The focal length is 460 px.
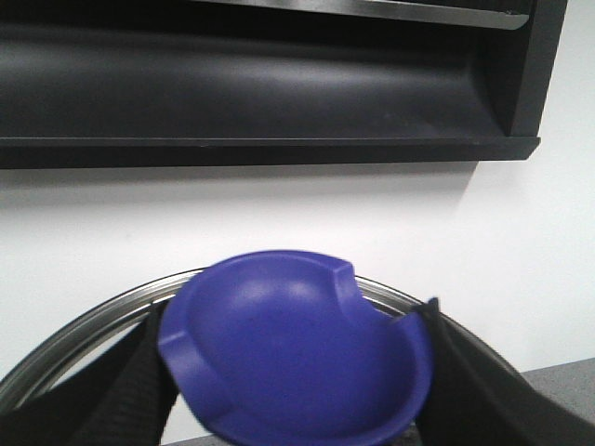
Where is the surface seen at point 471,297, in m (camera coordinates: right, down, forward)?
(0.211, 0.114, 0.561)

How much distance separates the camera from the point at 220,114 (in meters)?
0.366

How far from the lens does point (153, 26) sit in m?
0.357

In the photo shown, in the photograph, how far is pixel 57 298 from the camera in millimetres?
407

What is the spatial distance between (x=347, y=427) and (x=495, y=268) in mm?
523

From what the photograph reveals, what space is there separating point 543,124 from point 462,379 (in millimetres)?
531

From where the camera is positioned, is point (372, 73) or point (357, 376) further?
point (372, 73)

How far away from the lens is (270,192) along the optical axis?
449 mm

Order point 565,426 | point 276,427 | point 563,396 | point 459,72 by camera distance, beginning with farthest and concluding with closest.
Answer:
point 563,396 > point 459,72 > point 276,427 > point 565,426

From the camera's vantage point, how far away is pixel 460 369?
0.084m

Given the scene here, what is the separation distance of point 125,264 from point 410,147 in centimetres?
27.8

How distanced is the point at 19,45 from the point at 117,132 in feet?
0.297

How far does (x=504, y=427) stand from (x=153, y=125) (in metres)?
0.324

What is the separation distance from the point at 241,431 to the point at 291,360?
2.4 centimetres

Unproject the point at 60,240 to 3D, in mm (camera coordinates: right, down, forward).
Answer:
(-203, 31, 396)

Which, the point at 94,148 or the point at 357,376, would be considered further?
the point at 94,148

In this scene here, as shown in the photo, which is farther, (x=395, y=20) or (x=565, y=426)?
(x=395, y=20)

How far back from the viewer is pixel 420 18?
15.07 inches

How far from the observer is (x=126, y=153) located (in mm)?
333

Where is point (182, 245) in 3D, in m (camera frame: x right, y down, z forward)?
(-0.109, 0.039, 0.433)

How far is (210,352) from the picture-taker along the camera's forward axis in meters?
0.104

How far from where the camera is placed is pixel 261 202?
448 mm

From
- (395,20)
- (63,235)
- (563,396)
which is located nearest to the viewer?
(63,235)
